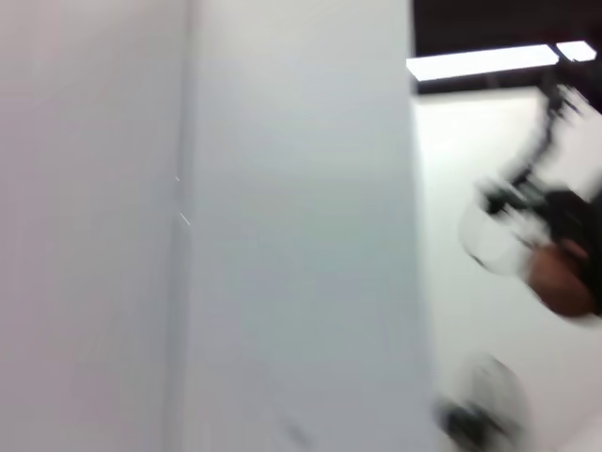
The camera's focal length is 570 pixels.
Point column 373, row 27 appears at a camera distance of 817mm.
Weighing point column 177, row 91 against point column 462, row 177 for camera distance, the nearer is point column 177, row 91.
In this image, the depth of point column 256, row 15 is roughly 826mm.
